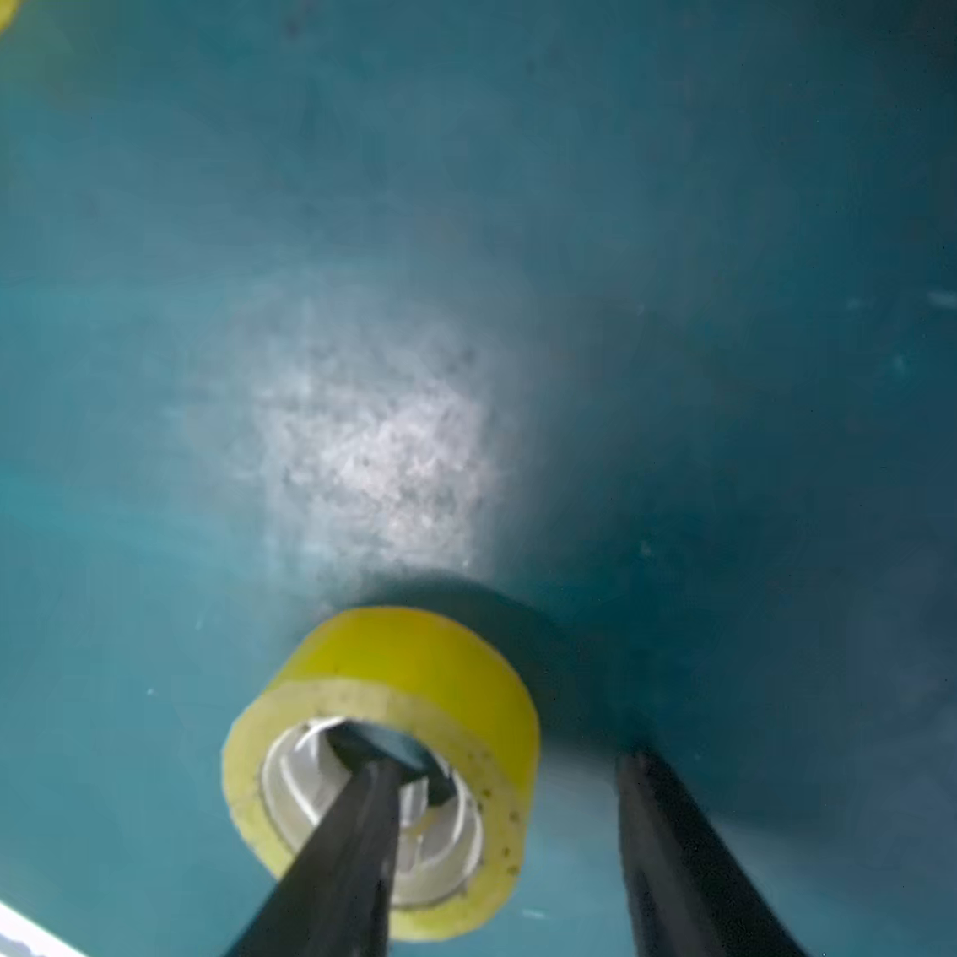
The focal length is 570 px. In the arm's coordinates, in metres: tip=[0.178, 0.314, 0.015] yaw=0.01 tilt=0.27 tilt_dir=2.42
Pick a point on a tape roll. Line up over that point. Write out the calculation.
Tape roll: at (397, 669)
Spot straight below the gripper: (494, 815)
Offset right in the image ~ -0.013 m
Offset up in the image ~ 0.029 m
Image right, in the arm's axes = (cos(yaw), sin(yaw)) = (cos(0.01), sin(0.01)) = (1.000, 0.010)
Image up, in the arm's axes = (-sin(yaw), cos(yaw)) = (-0.010, 1.000)
Move = offset right * image right + offset up * image up = -0.013 * (1.000, 0.010) + 0.029 * (-0.010, 1.000) = (-0.013, 0.029) m
Target = tip + move = (0.178, 0.314) + (-0.013, 0.029) = (0.165, 0.343) m
Distance to move = sqrt((-0.013)**2 + 0.029**2) = 0.032 m
Lined up before moving (within 0.02 m)? 0.032 >= 0.02, so no
